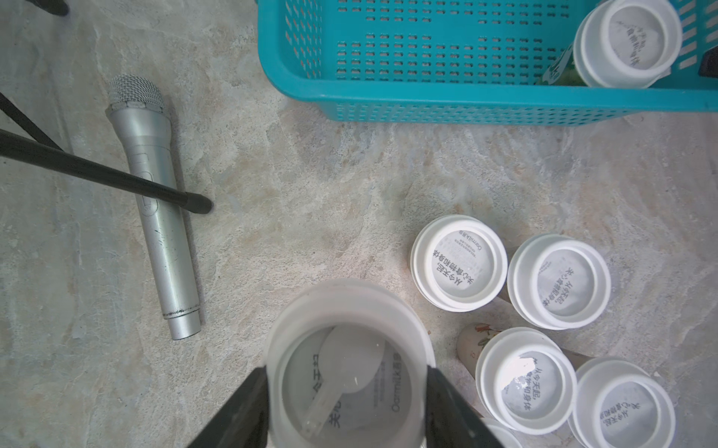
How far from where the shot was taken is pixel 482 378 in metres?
0.197

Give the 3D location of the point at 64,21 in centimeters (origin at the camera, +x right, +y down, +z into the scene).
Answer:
(-30.2, -21.1, 26.6)

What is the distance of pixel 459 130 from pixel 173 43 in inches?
12.44

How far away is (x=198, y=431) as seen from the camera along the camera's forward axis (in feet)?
0.829

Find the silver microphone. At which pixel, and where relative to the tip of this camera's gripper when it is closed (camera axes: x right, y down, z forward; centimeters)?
(169, 252), offset (-16.6, -3.4, 13.6)

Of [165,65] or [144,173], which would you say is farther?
[165,65]

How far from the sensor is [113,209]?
0.260 metres

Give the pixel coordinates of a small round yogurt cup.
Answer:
[345,330]

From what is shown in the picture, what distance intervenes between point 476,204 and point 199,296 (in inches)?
11.83

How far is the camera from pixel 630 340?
26.3 cm

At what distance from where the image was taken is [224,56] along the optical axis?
267mm

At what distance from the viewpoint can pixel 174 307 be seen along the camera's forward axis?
0.230 m

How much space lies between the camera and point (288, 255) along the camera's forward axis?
0.261 m

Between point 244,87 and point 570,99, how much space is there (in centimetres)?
28.9

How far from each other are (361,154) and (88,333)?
0.328m

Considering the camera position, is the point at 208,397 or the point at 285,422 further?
the point at 208,397

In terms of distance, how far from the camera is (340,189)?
0.867 ft

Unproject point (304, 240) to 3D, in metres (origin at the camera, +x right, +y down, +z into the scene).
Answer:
(-0.047, 0.008, 0.262)
